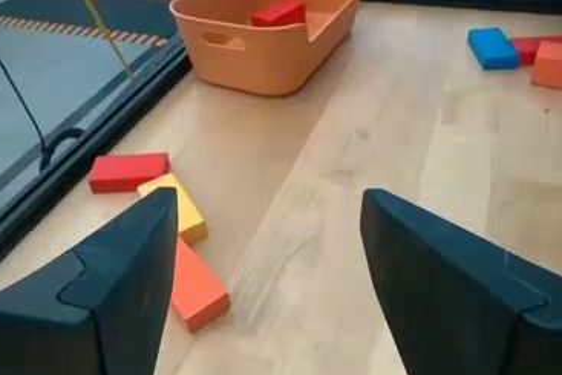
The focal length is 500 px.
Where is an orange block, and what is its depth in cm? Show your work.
Location: (555, 63)
Edge pixels: (551, 86), (559, 44)
Apparent size = sqrt((559 - 551)^2 + (86 - 44)^2) = 43 px
Actual size: about 3.6 cm
Depth = focal length * actual size / apparent size = 500 * 3.6 / 43 = 41.9 cm
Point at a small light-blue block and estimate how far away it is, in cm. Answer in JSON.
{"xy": [493, 51], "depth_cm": 46.4}
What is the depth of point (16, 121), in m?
2.052
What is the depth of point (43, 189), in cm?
38.0
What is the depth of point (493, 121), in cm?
40.4
